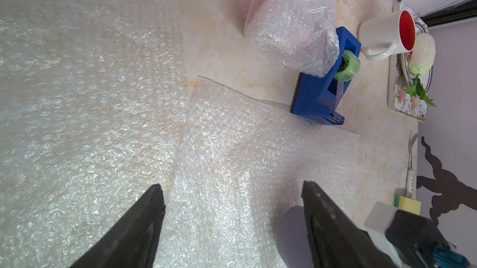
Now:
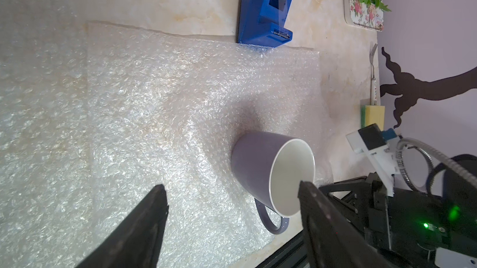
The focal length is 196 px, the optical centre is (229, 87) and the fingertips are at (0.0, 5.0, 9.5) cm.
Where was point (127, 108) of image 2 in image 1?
[205, 147]
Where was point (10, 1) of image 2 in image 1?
[152, 61]
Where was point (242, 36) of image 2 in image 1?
[297, 108]
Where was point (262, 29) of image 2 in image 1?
[319, 110]
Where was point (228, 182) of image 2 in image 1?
[262, 242]
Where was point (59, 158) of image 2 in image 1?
[148, 183]
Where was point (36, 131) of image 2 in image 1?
[141, 157]
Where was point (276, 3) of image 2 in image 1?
[334, 90]
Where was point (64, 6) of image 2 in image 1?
[182, 68]
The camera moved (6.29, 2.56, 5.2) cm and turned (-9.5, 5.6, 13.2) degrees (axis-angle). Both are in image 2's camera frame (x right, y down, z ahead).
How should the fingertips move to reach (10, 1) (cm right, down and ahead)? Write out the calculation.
Same point in image 1: (152, 61)
Lens distortion: small
With the camera's turn undone = (152, 61) rotated by (9.5, -5.6, -13.2) degrees = (118, 47)
Parallax in x = 118 - 10 = 108 px
Pixels from centre = 118 - 229 = -111 px
Depth = (focal length × move right - pixels from centre × move ahead) / parallax = (196 × 6.29 - (-111) × 5.2) / 108 = (1232.84 - (-577.2)) / 108 = 1810.04 / 108 = 16.8 cm
Right of the camera ≈ -18.9 cm
Down from the camera ≈ -7.0 cm
From the fingertips = (right, down, depth) - fingertips = (-18.9, -7.0, 16.8) - (0.0, 5.0, 9.5) = (-18.9, -12.0, 7.3) cm
Between the fingers? no
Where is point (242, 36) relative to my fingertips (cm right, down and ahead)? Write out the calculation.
Same point in image 1: (297, 108)
Lens distortion: small
With the camera's turn undone = (297, 108) rotated by (9.5, -5.6, -13.2) degrees = (276, 62)
Parallax in x = 276 - 242 = 34 px
Pixels from centre = 276 - 229 = 47 px
Depth = (focal length × move right - pixels from centre × move ahead) / parallax = (196 × 6.29 - 47 × 5.2) / 34 = (1232.84 - 244.4) / 34 = 988.44 / 34 = 29.1 cm
Right of the camera ≈ 1.8 cm
Down from the camera ≈ -7.1 cm
From the fingertips = (right, down, depth) - fingertips = (1.8, -7.1, 29.1) - (0.0, 5.0, 9.5) = (1.8, -12.1, 19.6) cm
Between the fingers? no
